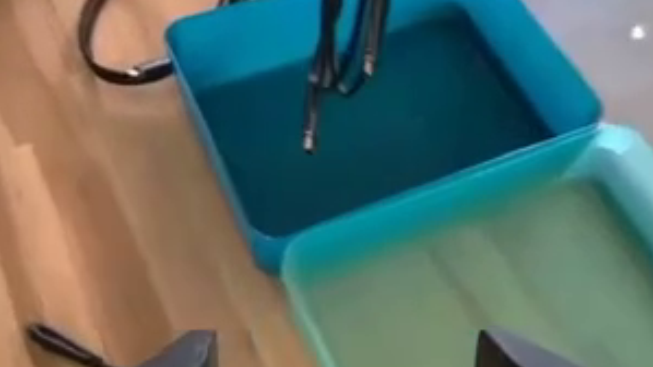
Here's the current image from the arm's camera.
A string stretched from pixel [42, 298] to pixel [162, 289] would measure three inches.
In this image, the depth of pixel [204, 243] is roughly nineteen inches.
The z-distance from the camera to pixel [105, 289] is eighteen inches.
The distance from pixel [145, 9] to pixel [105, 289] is ten inches.
